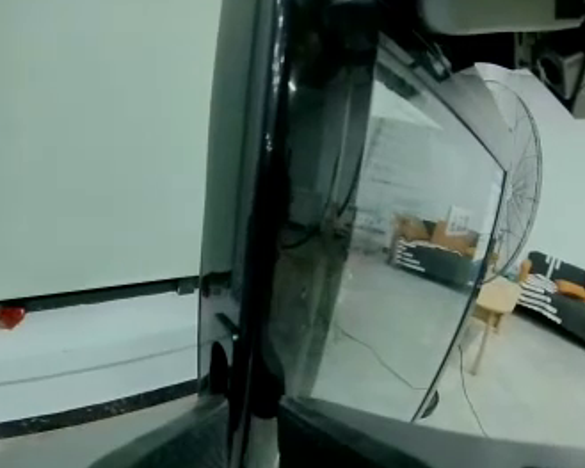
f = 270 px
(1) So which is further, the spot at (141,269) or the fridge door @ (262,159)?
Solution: spot at (141,269)
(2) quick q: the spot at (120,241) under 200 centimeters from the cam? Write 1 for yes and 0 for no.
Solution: 1
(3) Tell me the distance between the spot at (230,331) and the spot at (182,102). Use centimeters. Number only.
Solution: 104.5
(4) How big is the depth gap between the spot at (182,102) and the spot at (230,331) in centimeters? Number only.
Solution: 81.6
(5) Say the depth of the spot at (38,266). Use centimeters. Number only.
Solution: 69.7
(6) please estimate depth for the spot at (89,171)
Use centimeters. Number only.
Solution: 76.1
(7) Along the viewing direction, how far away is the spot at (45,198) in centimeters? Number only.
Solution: 68.0
